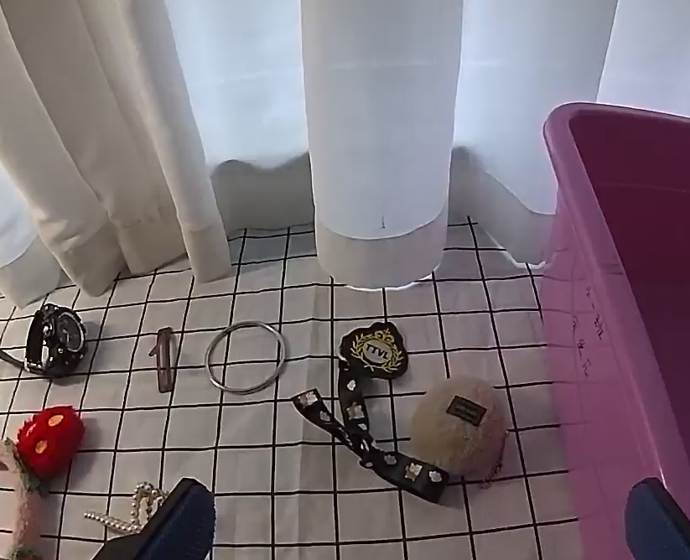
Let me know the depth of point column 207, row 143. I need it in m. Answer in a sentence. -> From the lens, point column 207, row 143 is about 0.465 metres away.
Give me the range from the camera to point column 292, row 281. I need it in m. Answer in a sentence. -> The camera is separated from point column 292, row 281 by 0.490 metres.
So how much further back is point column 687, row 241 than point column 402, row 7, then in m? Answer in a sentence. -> Point column 687, row 241 sits deeper in the scene than point column 402, row 7, by 0.120 metres.
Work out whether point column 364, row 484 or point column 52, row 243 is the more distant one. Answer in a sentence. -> As for point column 364, row 484 and point column 52, row 243, the farther away is point column 52, row 243.
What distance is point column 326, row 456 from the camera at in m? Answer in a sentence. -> The camera sees point column 326, row 456 at a depth of 0.372 metres.
